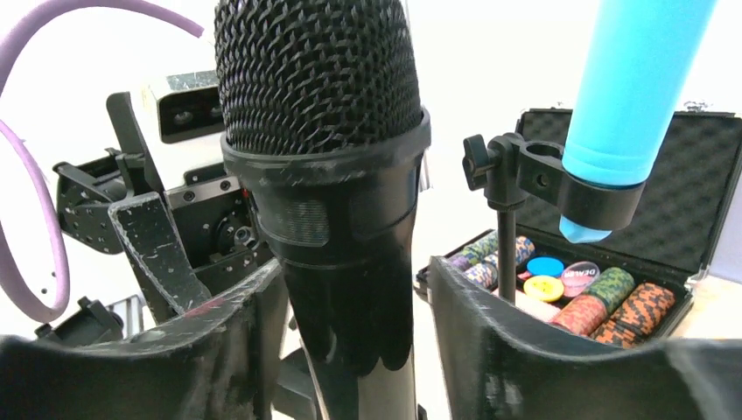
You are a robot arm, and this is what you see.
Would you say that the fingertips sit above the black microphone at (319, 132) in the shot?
No.

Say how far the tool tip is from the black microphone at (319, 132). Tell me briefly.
The gap between the jaw tips and the black microphone at (319, 132) is about 8.1 cm.

